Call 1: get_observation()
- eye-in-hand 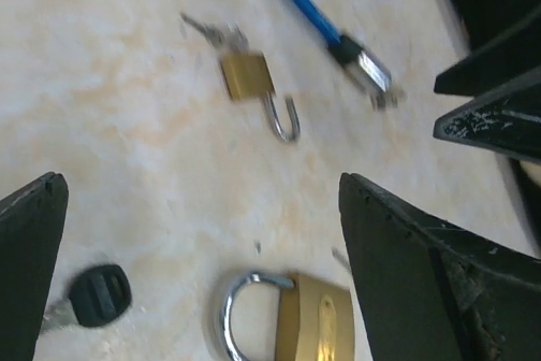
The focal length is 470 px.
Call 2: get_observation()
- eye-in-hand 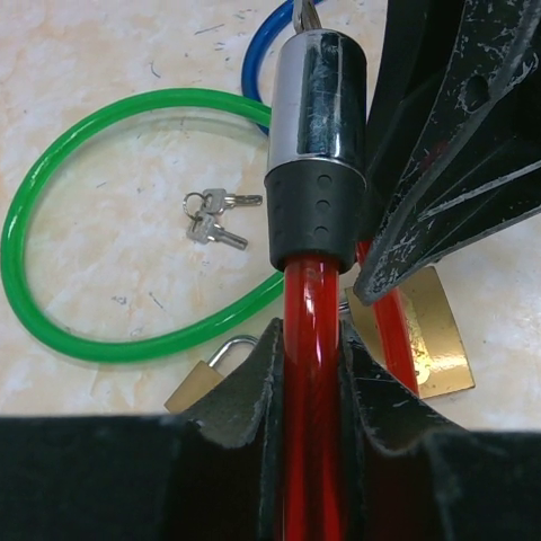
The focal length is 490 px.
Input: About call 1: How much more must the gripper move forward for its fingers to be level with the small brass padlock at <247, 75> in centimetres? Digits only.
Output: 14.6
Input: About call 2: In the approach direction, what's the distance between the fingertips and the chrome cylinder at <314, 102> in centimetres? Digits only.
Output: 2.4
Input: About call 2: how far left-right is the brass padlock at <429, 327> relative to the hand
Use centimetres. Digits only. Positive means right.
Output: 5.9
